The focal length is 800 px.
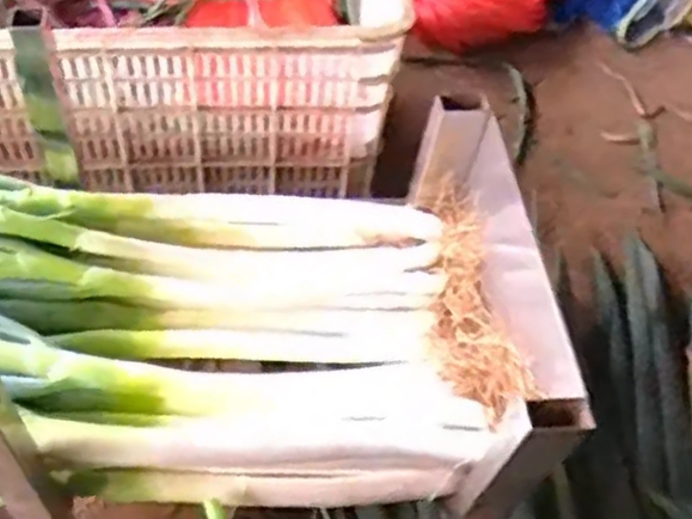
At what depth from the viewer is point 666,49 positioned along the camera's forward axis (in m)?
1.213

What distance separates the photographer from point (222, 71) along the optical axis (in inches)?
30.76

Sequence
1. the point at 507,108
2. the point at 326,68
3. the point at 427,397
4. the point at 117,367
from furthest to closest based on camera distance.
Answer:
the point at 507,108
the point at 326,68
the point at 427,397
the point at 117,367

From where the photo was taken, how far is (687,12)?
1.202 meters

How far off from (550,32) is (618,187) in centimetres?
26.8

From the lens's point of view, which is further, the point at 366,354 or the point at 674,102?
the point at 674,102

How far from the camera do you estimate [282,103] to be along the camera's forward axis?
0.830 meters

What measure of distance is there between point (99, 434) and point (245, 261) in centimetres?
20.7

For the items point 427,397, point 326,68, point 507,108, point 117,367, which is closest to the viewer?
point 117,367

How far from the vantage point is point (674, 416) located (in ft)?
2.668

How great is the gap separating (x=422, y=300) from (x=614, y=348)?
0.310 m

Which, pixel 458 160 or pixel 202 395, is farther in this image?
pixel 458 160

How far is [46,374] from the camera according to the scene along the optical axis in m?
0.554

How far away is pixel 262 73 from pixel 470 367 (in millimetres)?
359

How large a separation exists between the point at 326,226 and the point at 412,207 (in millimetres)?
78

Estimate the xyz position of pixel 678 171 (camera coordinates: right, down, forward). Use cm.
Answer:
(42.5, -11.4, 109.2)

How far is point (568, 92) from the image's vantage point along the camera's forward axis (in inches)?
45.74

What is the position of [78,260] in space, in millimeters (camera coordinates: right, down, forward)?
(-214, 1, 626)

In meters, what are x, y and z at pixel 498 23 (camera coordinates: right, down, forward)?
(0.216, -0.338, 1.171)

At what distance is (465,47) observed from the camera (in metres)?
1.162

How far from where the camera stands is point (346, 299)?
2.265 ft

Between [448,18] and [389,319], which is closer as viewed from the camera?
[389,319]

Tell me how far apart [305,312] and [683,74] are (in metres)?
0.774
